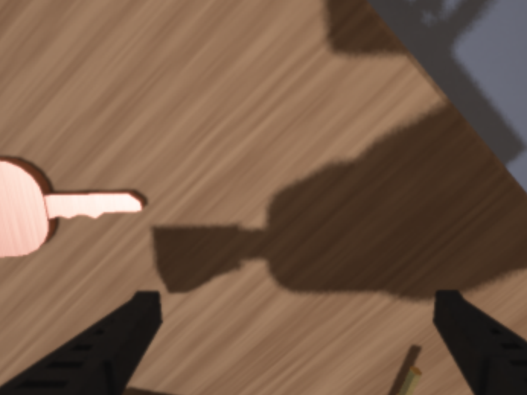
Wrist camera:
[INFO] gripper centering move for the key at column 11, row 206: Left 7.7 centimeters, up 2.7 centimeters
[INFO] tool tip to point column 418, row 267: 4.0 centimeters
[INFO] required fingertip move to reach point column 148, row 67: Left 3.8 centimeters, up 6.3 centimeters, forward 0.9 centimeters
[INFO] end effector to the key at column 11, row 206 axial: 0.5 centimeters
